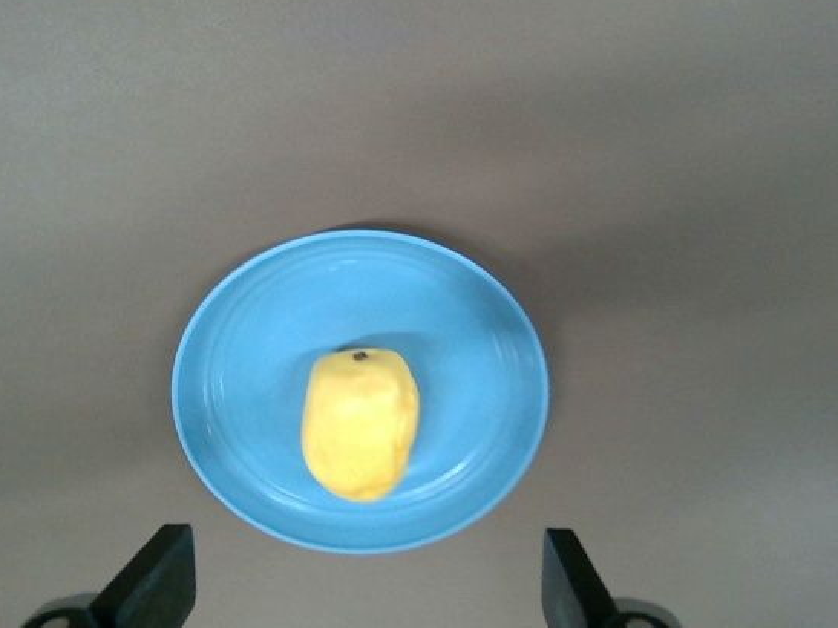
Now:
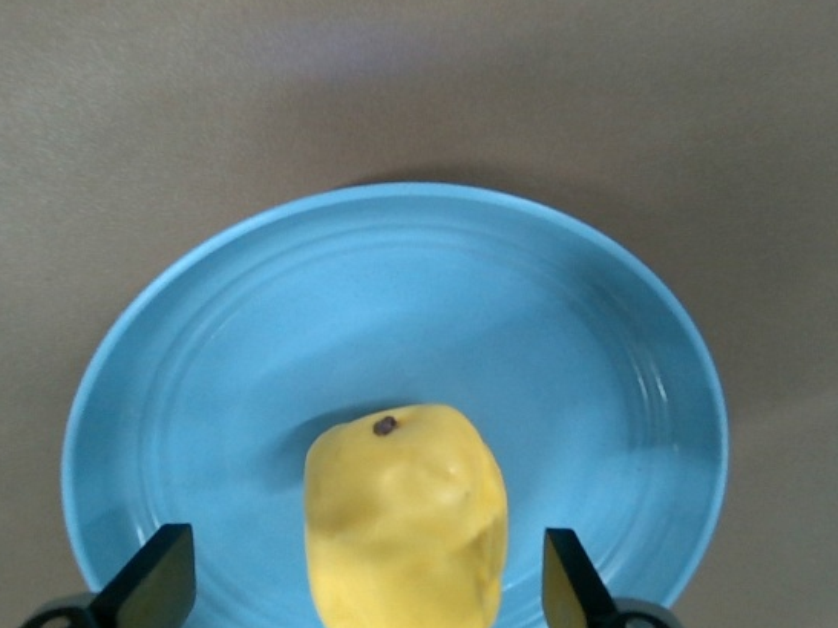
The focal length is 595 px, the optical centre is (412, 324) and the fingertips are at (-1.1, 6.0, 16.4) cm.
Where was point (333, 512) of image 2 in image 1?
[324, 396]
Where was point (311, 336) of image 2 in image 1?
[324, 302]
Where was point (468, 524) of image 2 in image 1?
[394, 415]
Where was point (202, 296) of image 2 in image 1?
[263, 273]
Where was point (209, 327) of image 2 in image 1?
[264, 290]
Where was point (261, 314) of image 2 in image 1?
[294, 287]
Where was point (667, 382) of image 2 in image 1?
[519, 352]
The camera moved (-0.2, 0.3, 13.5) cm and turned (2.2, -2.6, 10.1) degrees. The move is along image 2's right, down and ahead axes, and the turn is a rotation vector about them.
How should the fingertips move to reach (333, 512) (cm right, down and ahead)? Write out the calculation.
Match in image 1: (324, 396)
Lens distortion: small
Without the rotation = (324, 396) rotated by (-2.2, 2.6, -10.1) degrees = (367, 431)
Shift in y = 431 - 512 = -81 px
Pixels from centre = 431 - 324 = 107 px
Depth = (focal length × move down - pixels from centre × move ahead) / shift = (595 × 0.3 - 107 × 13.5) / (-81) = (178.5 - 1444.5) / (-81) = -1266 / (-81) = 15.6 cm
Right of the camera = (x - centre x) × depth / focal length = (333 - 412) × 15.6 / 595 = -2.1 cm
Down from the camera = (y - centre y) × depth / focal length = (512 - 324) × 15.6 / 595 = 4.9 cm
From the fingertips = (right, down, depth) - fingertips = (-2.1, 4.9, 15.6) - (-1.1, 6.0, 16.4) = (-1.0, -1.1, -0.8) cm
Between the fingers? maybe
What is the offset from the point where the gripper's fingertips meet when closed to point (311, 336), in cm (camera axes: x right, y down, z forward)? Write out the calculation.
Match in image 1: (324, 302)
Lens distortion: small
Without the rotation = (324, 302) rotated by (-2.2, 2.6, -10.1) degrees = (351, 338)
Shift in x = 351 - 311 = 40 px
Pixels from centre = 351 - 412 = -61 px
Depth = (focal length × move right - pixels from centre × move ahead) / shift = (595 × (-0.2) - (-61) × 13.5) / 40 = (-119 - (-823.5)) / 40 = 704.5 / 40 = 17.6 cm
Right of the camera = (x - centre x) × depth / focal length = (311 - 412) × 17.6 / 595 = -3.0 cm
Down from the camera = (y - centre y) × depth / focal length = (336 - 324) × 17.6 / 595 = 0.4 cm
From the fingertips = (right, down, depth) - fingertips = (-3.0, 0.4, 17.6) - (-1.1, 6.0, 16.4) = (-1.9, -5.6, 1.2) cm
Between the fingers? no
